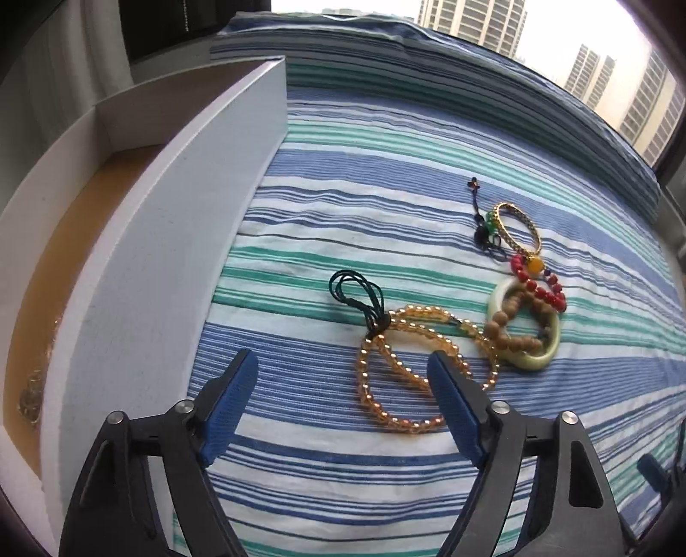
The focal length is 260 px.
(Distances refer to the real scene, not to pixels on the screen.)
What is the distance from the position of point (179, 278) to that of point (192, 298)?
0.020 metres

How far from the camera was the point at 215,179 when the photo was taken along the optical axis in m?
0.142

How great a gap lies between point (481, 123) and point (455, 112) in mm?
48

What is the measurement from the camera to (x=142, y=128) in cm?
23.6

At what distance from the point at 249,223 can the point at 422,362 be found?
16.4 centimetres

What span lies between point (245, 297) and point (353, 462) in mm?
123

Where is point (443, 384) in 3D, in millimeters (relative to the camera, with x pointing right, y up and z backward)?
(39, -39, -91)

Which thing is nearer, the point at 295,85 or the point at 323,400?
the point at 323,400

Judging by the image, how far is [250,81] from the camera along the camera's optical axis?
5.73 inches

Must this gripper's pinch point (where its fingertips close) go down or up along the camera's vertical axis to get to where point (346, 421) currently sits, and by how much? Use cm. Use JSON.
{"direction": "down", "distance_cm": 4.3}

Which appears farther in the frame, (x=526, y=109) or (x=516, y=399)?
(x=526, y=109)

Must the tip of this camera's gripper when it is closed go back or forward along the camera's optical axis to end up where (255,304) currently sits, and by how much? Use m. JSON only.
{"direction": "forward", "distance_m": 0.035}

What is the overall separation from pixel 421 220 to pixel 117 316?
0.713 feet

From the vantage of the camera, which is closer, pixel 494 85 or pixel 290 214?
pixel 290 214

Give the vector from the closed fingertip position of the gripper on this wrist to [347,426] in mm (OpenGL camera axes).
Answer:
(4, -46, -2)

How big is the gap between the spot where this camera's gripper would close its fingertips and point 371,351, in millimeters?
31

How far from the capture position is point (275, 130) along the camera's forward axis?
22.9 cm

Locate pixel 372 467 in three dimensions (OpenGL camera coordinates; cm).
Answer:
(1.8, -10.4, -12.1)

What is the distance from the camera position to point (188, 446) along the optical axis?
5.3 centimetres

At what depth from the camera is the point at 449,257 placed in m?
0.194

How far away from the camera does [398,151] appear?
26.5cm

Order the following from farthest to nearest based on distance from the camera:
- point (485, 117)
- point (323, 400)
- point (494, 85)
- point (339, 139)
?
1. point (485, 117)
2. point (494, 85)
3. point (339, 139)
4. point (323, 400)

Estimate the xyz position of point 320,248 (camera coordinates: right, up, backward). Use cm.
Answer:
(-1.5, 2.4, -19.0)

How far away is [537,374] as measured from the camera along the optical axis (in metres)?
0.152

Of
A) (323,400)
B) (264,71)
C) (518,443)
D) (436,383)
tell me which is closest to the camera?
(518,443)

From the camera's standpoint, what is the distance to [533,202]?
0.826ft

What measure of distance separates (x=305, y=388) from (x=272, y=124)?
229 mm
